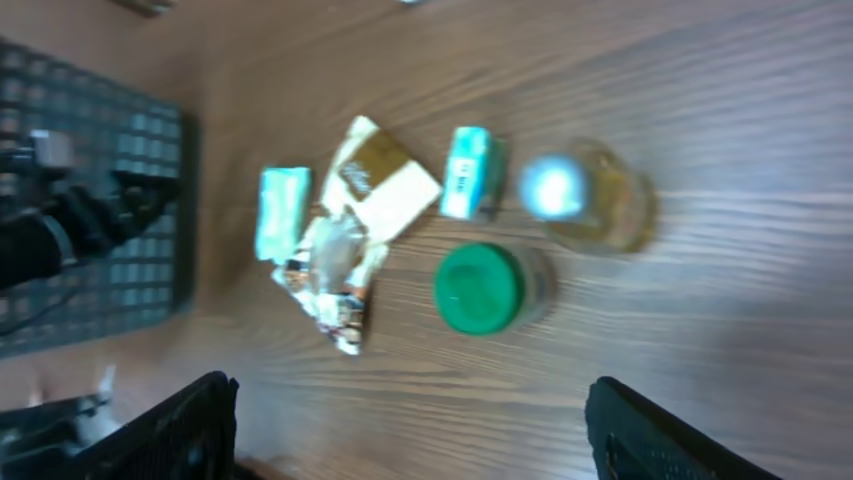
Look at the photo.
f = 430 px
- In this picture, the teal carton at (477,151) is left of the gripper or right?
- Right.
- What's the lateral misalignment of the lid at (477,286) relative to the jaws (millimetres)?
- Right: 37 millimeters.
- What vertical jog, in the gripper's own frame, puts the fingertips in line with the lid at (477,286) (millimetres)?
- Down: 85 millimeters.
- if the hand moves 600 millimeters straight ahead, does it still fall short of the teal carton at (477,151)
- Nope.
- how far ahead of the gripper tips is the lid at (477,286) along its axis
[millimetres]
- 189 millimeters.
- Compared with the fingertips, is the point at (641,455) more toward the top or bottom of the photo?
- Bottom.
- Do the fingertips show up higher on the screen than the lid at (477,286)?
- Nope.
